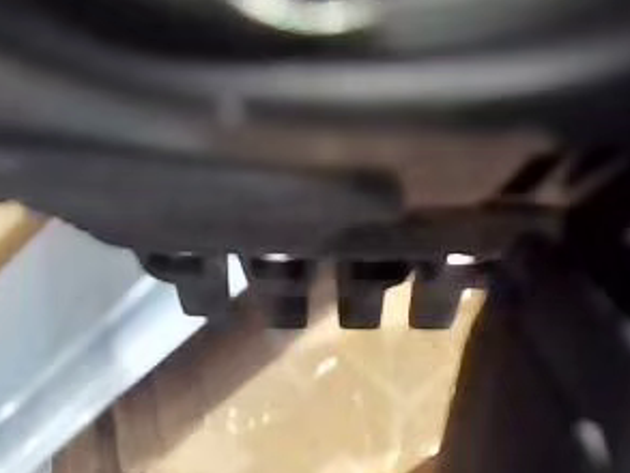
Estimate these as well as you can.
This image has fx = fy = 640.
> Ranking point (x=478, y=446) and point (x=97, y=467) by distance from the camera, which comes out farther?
Of point (x=478, y=446) and point (x=97, y=467), the more remote from the camera is point (x=97, y=467).
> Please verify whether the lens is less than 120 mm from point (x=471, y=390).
yes
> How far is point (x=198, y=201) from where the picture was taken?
In camera coordinates, point (x=198, y=201) has a depth of 64 mm.
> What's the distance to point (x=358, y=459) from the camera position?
In camera coordinates, point (x=358, y=459) has a depth of 291 mm.
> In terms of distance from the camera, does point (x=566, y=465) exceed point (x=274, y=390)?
no
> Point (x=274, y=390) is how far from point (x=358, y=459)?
A straight line from point (x=358, y=459) to point (x=274, y=390) would be 67 mm long.
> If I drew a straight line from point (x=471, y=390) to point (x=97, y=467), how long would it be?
The distance from point (x=471, y=390) to point (x=97, y=467) is 251 mm.
